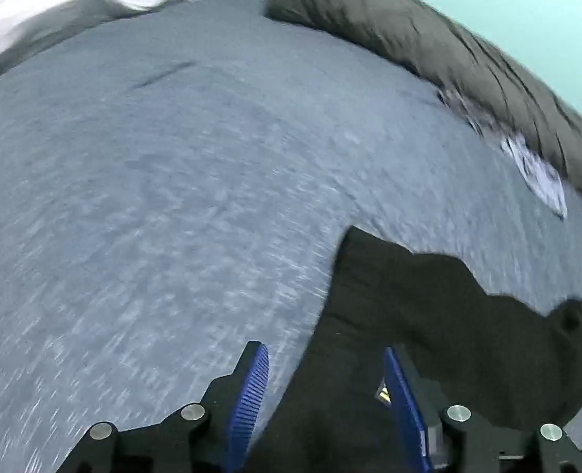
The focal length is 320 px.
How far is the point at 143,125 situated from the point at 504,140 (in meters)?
0.79

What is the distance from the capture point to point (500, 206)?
1.579 ft

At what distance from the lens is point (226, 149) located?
0.36 meters

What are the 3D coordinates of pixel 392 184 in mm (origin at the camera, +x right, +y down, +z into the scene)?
(134, -71, 413)

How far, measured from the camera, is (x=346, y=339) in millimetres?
250

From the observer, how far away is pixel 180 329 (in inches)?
9.01

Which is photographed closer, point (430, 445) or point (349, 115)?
point (430, 445)

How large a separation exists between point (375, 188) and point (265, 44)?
45.0cm

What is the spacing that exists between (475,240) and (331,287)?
0.828 ft

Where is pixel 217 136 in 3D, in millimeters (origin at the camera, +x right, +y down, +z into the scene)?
(-91, -122, 377)

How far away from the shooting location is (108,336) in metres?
0.21

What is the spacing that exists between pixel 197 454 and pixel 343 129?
1.539 ft

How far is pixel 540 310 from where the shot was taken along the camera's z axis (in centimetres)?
35.3

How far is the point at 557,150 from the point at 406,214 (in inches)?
28.17

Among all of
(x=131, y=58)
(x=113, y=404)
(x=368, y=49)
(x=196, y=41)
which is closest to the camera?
(x=113, y=404)

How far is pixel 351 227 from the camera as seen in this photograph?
305mm

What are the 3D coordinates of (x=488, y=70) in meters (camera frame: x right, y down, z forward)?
(0.530, -0.479, 0.689)

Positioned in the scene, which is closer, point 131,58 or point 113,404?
point 113,404

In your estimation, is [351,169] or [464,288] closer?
[464,288]

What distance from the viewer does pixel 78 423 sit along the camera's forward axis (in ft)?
0.52

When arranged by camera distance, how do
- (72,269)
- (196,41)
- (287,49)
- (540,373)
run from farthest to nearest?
1. (287,49)
2. (196,41)
3. (540,373)
4. (72,269)

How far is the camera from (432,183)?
1.457ft

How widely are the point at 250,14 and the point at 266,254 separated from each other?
0.78m
